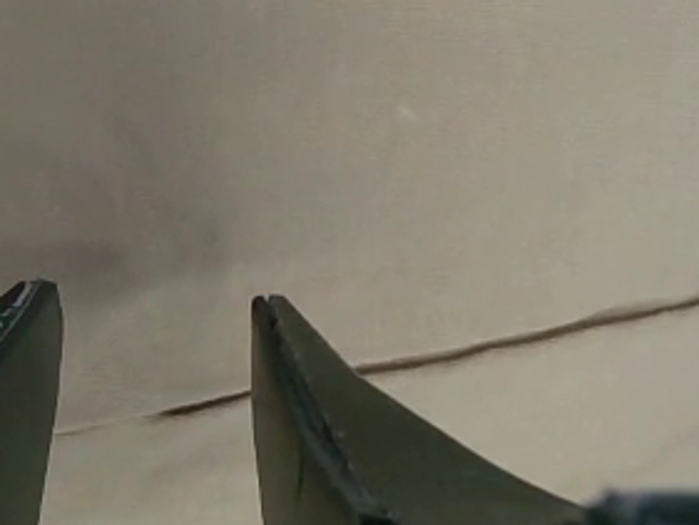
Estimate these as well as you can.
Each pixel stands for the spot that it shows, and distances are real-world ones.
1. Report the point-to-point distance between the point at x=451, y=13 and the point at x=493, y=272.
5 cm
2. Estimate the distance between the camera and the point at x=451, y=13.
16 cm
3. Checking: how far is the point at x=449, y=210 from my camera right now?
18 cm
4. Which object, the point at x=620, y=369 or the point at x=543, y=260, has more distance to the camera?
The point at x=620, y=369
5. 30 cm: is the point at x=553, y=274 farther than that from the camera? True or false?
False
